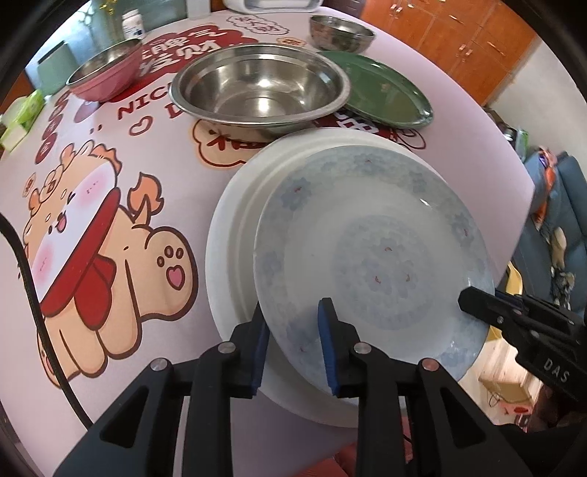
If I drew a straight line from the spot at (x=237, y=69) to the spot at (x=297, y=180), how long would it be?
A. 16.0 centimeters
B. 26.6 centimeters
A. 16.0 centimeters
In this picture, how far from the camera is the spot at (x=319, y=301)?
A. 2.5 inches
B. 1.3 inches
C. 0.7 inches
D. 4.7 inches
D. 4.7 inches
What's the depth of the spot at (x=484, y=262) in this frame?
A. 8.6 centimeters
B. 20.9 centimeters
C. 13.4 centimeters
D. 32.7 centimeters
C. 13.4 centimeters
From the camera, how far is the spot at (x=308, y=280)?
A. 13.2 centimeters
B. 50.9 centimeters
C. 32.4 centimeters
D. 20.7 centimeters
A. 13.2 centimeters
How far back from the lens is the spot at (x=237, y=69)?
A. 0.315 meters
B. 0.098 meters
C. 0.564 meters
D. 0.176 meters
D. 0.176 meters
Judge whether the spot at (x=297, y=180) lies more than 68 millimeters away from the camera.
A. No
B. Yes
B. Yes
